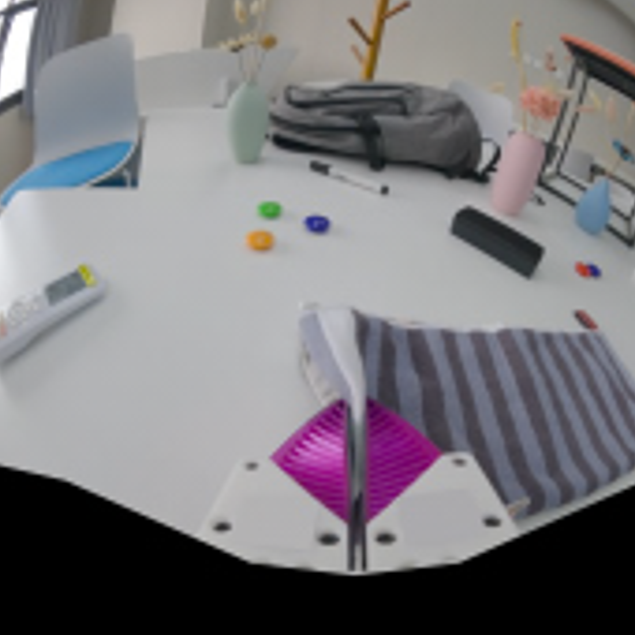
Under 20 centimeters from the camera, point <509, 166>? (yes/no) no
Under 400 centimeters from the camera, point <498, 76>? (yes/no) yes
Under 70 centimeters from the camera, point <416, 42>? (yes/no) no
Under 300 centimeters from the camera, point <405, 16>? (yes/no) yes
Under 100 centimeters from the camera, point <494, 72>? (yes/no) no
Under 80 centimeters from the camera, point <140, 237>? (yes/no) yes
